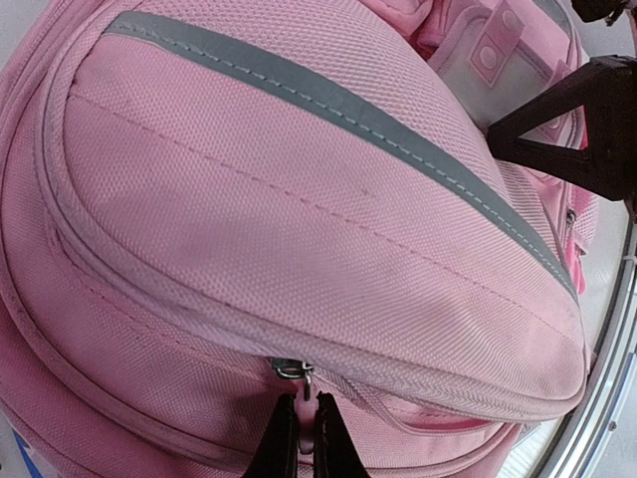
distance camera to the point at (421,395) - 7.8 cm
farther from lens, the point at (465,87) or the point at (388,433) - the point at (465,87)
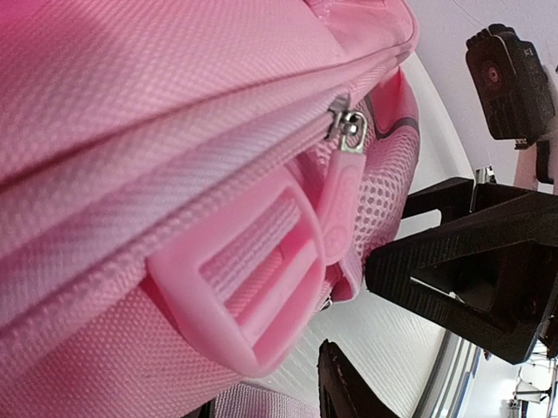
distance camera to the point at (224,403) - 10.1 cm
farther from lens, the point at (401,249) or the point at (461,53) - the point at (461,53)
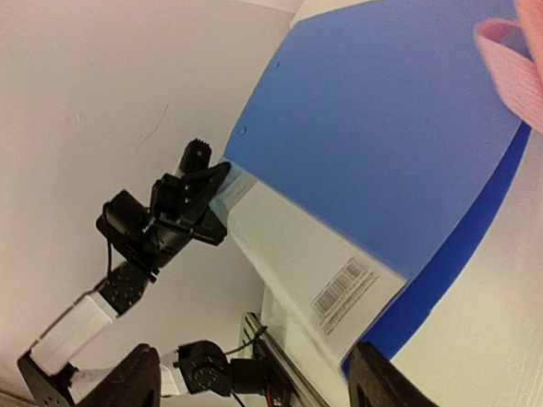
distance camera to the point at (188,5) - 67.1 cm
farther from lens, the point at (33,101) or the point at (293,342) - the point at (33,101)
